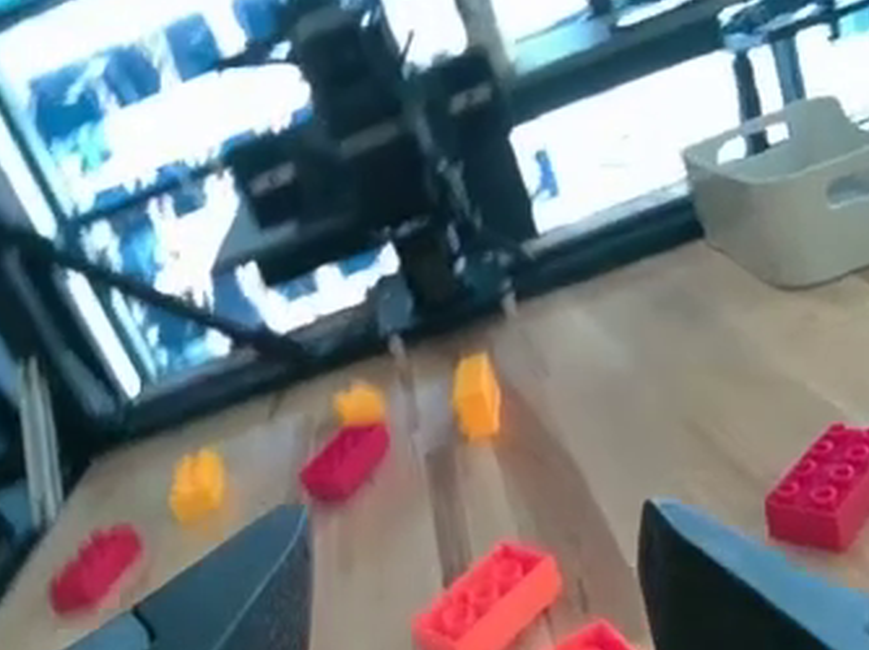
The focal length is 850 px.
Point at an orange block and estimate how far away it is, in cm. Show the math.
Pixel: (508, 586)
Opposite edges: (461, 578), (515, 635)
Size in the image = sqrt((515 - 461)^2 + (635 - 578)^2) = 79 px
Physical size: about 3.6 cm
Distance = focal length * physical size / size in the image = 850 * 3.6 / 79 = 38.7 cm
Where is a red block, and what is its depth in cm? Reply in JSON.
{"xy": [844, 477], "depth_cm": 35.2}
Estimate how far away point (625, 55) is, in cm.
106.4
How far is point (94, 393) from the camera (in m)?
0.781
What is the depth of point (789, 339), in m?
0.514
